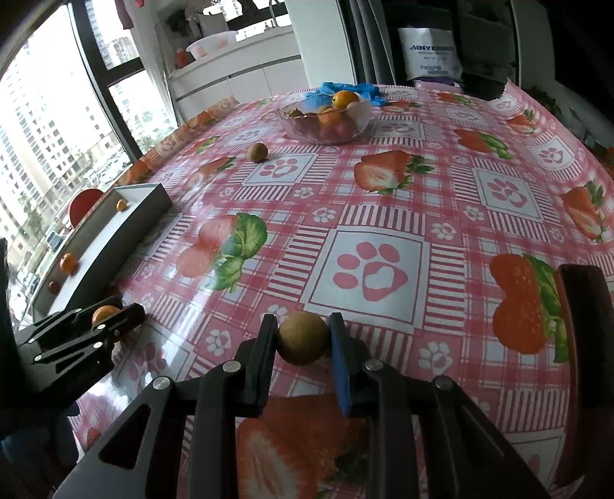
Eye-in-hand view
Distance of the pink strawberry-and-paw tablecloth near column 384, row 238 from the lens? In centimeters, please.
16.1 centimeters

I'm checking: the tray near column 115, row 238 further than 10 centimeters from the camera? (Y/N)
Y

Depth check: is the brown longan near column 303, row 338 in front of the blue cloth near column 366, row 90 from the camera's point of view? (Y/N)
Y

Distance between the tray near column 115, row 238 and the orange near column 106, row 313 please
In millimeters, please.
118 millimeters

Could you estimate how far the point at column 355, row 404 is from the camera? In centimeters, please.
6.2 centimeters

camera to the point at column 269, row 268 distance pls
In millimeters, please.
170 millimeters

